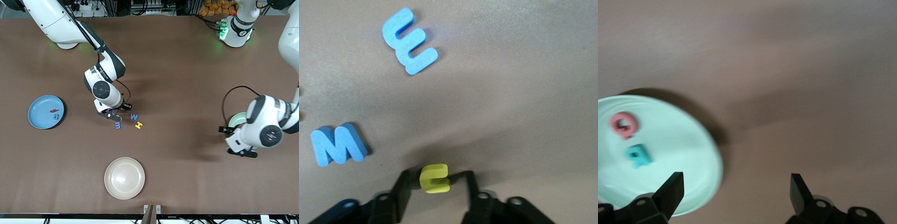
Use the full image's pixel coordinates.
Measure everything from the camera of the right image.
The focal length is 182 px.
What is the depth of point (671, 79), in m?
0.220
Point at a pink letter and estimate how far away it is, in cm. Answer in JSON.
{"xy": [624, 125], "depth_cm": 23.7}
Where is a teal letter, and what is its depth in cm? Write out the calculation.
Location: (639, 155)
Opposite edges: (632, 146), (644, 165)
Size in the image = sqrt((644 - 632)**2 + (165 - 146)**2) = 22 px
True size ~ 3.2 cm
Depth = focal length * true size / size in the image = 182 * 3.2 / 22 = 26.5 cm
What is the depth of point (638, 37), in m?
0.202
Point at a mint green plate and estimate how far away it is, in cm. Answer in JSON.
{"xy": [692, 153], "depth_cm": 25.7}
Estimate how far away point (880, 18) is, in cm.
19.7
